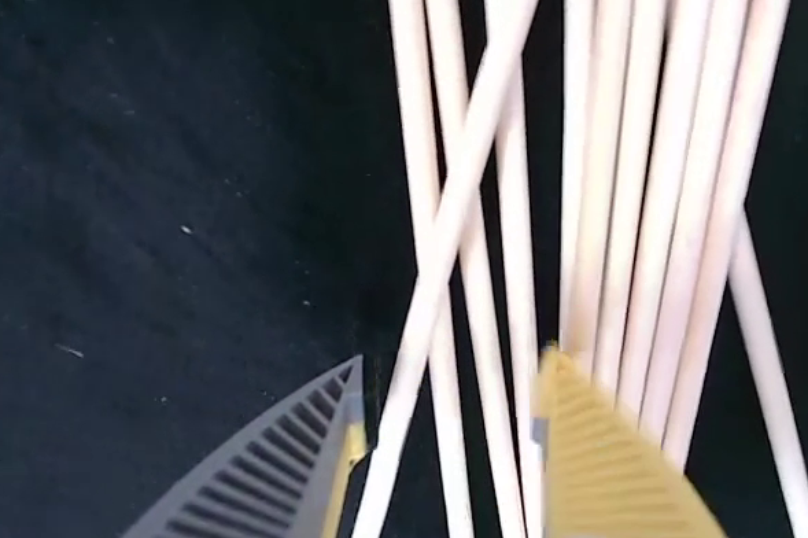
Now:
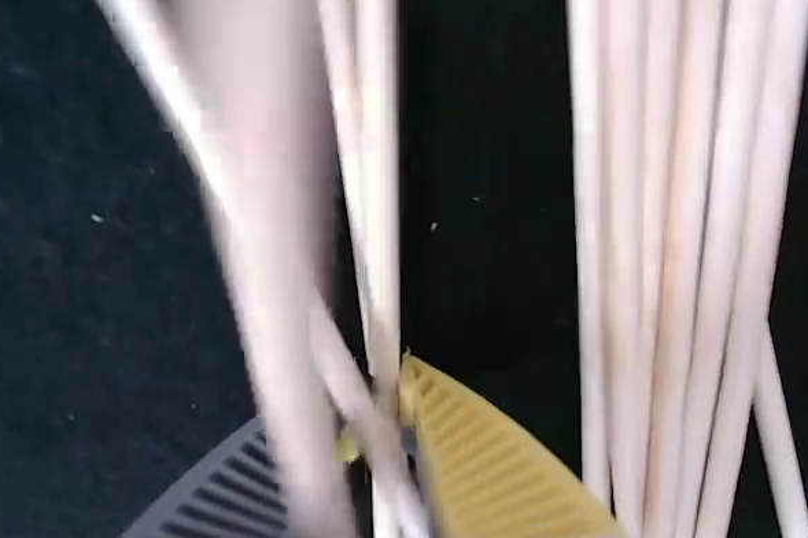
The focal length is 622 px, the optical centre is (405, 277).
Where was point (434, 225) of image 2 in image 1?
moved
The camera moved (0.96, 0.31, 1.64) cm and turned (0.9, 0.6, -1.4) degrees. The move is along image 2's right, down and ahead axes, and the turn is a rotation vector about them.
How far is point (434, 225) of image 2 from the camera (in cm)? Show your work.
In image 1: it moved, so can't triangulate
Estimated depth ≈ 11.2 cm
